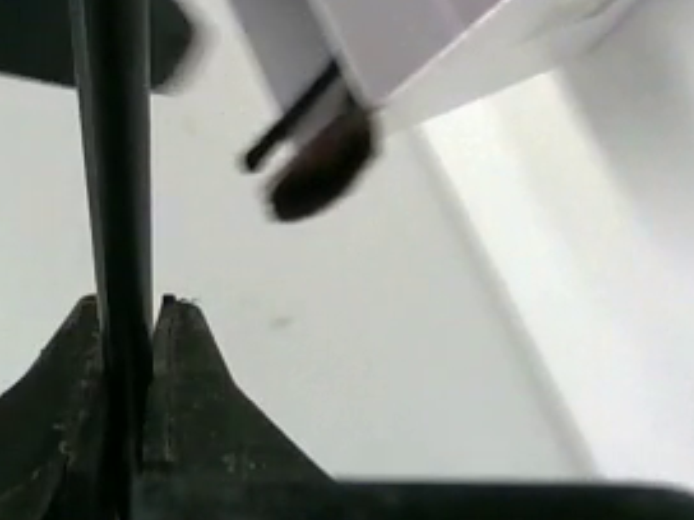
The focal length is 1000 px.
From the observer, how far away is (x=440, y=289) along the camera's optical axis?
63.2 cm

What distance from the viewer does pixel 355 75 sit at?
1.274 feet

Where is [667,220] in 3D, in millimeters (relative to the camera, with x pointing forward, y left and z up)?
(447, -133, 17)

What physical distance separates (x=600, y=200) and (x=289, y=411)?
0.721ft

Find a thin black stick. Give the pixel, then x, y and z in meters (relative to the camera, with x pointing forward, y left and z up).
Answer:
(110, 44), at (0.082, 0.020, 0.018)

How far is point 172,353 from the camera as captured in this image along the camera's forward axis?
0.381 feet

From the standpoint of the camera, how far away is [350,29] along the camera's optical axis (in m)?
0.392

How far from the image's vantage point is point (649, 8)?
40.1 cm

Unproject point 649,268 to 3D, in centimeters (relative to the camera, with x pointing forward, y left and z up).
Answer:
(47.5, -13.4, -0.3)

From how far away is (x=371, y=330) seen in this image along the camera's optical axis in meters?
0.617

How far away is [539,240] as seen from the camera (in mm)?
564

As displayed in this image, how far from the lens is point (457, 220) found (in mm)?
644

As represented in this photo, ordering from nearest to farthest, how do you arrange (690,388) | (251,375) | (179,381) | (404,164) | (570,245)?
(179,381) → (690,388) → (570,245) → (251,375) → (404,164)

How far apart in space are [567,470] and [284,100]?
0.308 metres

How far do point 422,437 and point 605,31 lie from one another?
27.2 cm

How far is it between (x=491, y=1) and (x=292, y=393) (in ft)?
1.021

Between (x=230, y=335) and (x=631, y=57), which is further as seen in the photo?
(x=230, y=335)

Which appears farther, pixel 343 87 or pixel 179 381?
pixel 343 87
